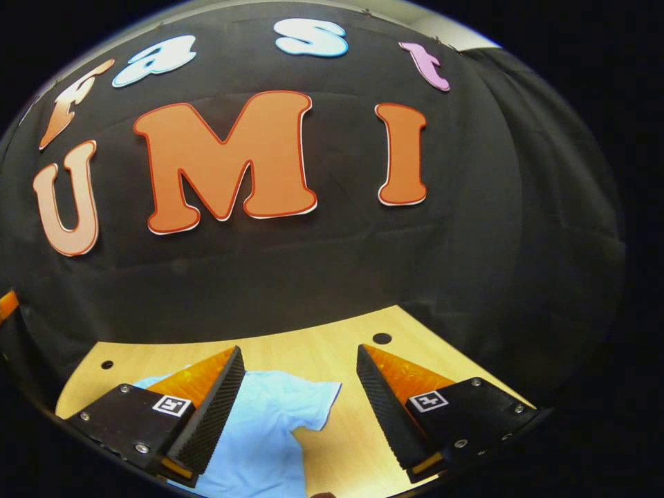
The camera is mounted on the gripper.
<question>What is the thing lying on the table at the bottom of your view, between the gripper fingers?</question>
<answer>A light blue shirt</answer>
<question>Which object has the greater depth, point (346,311) or the counter near (328,353)?</question>
<answer>Point (346,311).</answer>
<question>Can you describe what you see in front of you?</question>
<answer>I see my two gripper fingers over a light wooden table with a light blue shirt on it, in front of a black curtain decorated with large cut-out letters.</answer>
<question>What distance is point (427,258) from the camera at? Roughly is fine.</question>
<answer>65 cm.</answer>
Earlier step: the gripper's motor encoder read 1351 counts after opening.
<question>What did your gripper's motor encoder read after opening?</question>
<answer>It read 1351 counts.</answer>
